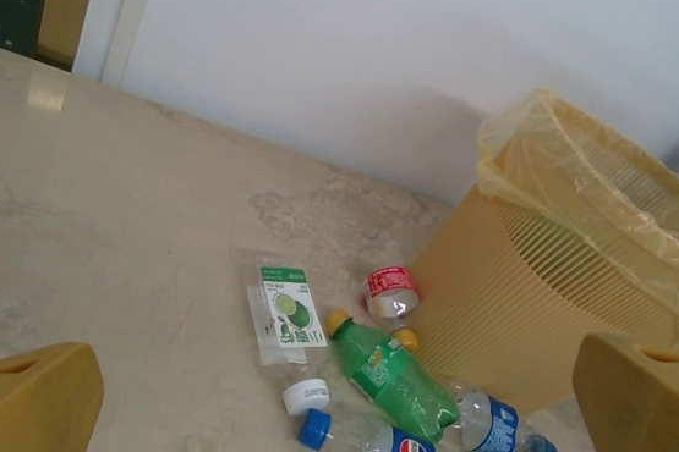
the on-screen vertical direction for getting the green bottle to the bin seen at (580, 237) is up
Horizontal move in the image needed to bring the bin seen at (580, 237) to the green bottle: left.
